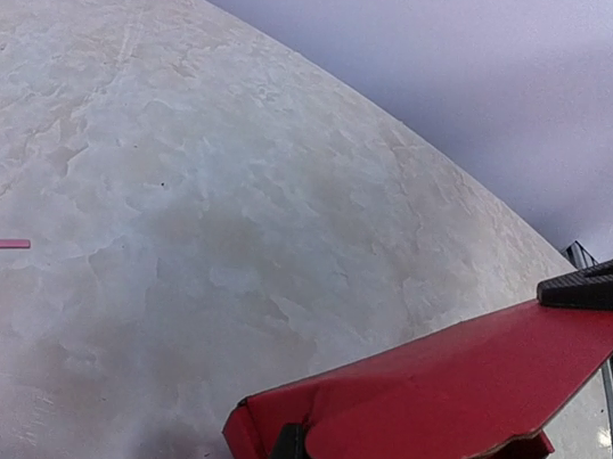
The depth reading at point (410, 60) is 45.4 centimeters.
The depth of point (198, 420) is 13.2 centimeters.
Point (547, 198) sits 48.0 centimeters from the camera.
